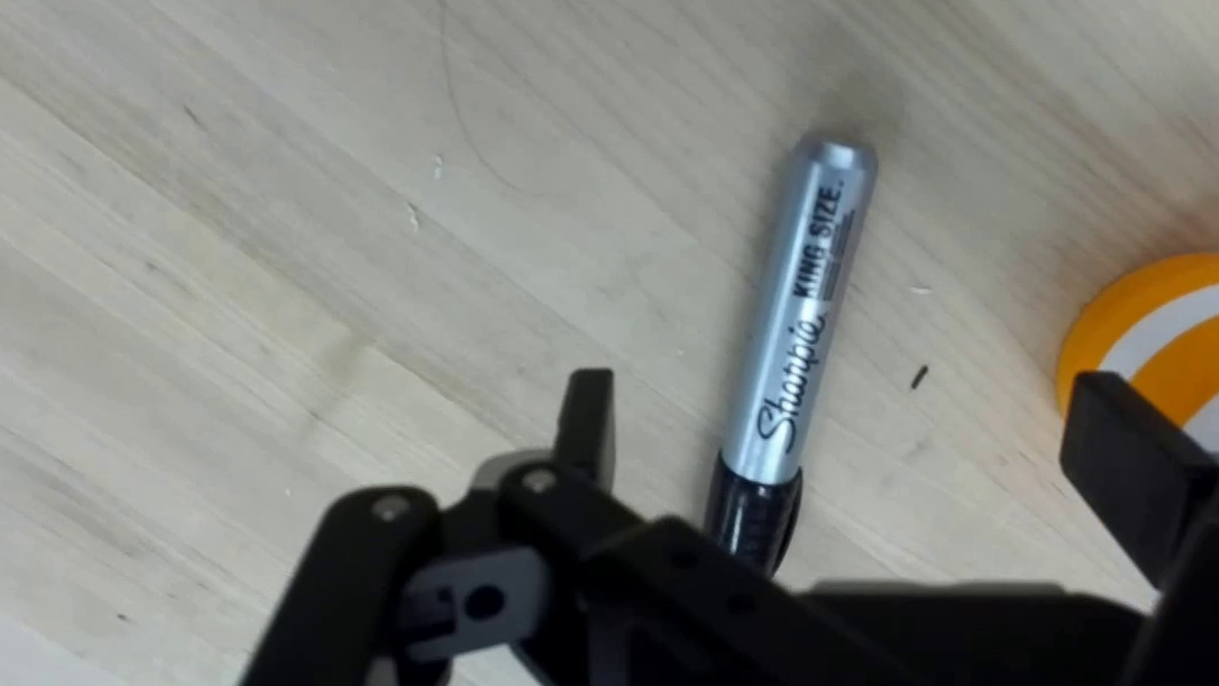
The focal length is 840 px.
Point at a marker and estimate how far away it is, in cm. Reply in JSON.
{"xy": [753, 505], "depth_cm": 22.9}
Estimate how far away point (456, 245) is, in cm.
22.6
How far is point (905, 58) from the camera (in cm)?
20.0
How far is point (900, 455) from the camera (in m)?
0.24
